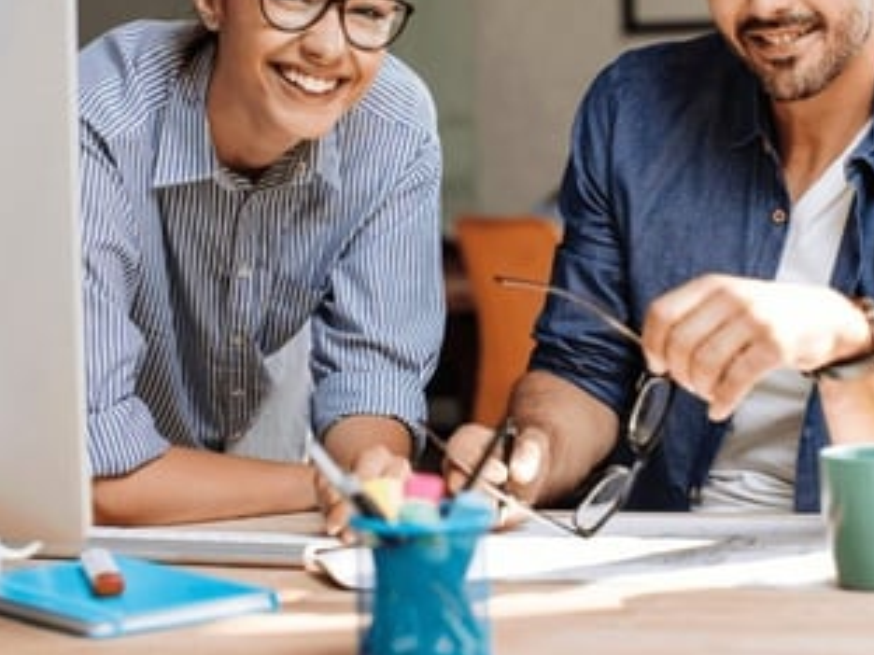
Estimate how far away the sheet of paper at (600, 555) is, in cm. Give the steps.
Edges: (325, 577), (821, 525)
Physical span ≈ 37.1 cm
Apparent span = √((821 - 325)² + (577 - 525)²) = 499 px
Focal length ≈ 2090 px
Distance = focal length × physical span / apparent span = 2090 × 37.1 / 499 = 155.4 cm
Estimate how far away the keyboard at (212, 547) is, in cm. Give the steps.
Edges: (86, 542), (331, 549)
Physical span ≈ 18.8 cm
Apparent span = √((331 - 86)² + (549 - 542)²) = 245 px
Distance = focal length × physical span / apparent span = 2090 × 18.8 / 245 = 160.4 cm
